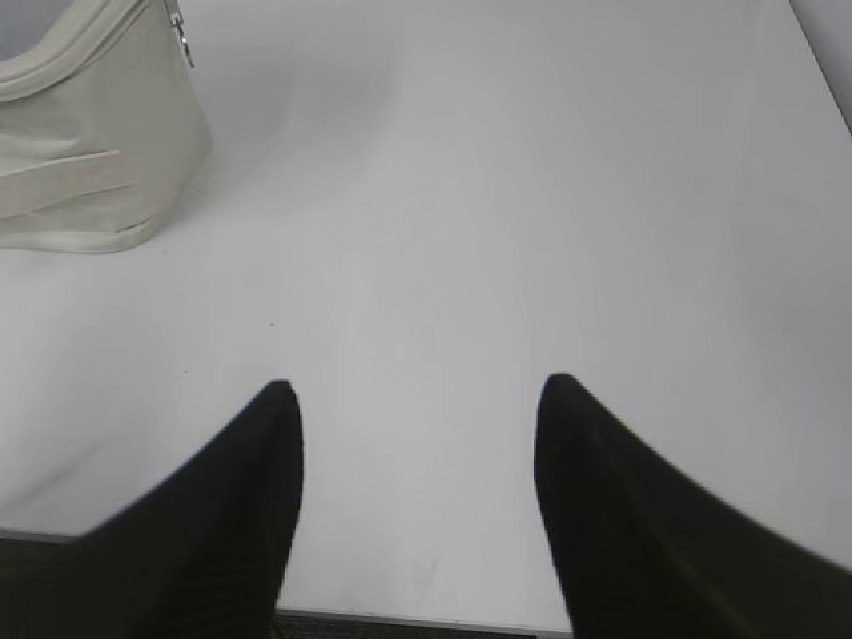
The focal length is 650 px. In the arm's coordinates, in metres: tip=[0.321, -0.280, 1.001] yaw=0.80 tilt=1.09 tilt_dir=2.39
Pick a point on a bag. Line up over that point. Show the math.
Bag: pixel (80, 147)
Where the gripper would land: below the picture
Offset right in the picture ≈ -0.183 m
Offset up in the picture ≈ 0.230 m
Picture right, in the arm's axes = (cos(yaw), sin(yaw)) = (cos(0.80), sin(0.80)) = (0.697, 0.717)
Picture up, in the arm's axes = (-sin(yaw), cos(yaw)) = (-0.717, 0.697)
Move = offset right · picture right + offset up · picture up = -0.183 · (0.697, 0.717) + 0.230 · (-0.717, 0.697) = (-0.292, 0.029) m
Target = tip + move = (0.321, -0.280) + (-0.292, 0.029) = (0.029, -0.251) m
Length of the move = √((-0.292)² + 0.029²) = 0.293 m
Already lined up (within 0.02 m)? 0.293 ≥ 0.02, so no
